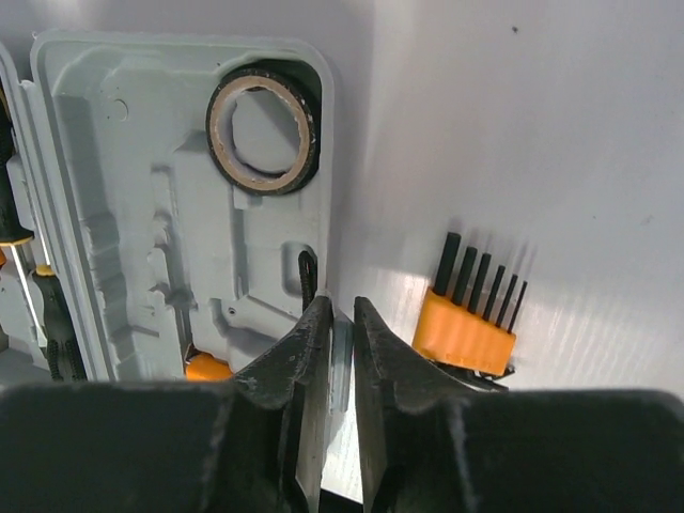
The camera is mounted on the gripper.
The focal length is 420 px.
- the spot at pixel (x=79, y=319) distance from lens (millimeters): 198
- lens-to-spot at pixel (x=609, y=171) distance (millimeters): 128
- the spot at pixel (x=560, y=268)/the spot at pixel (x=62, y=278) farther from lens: spot at pixel (x=62, y=278)
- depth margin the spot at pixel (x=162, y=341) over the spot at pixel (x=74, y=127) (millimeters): 36
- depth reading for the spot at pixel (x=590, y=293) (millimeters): 144
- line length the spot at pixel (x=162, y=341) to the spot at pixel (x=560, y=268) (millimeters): 179
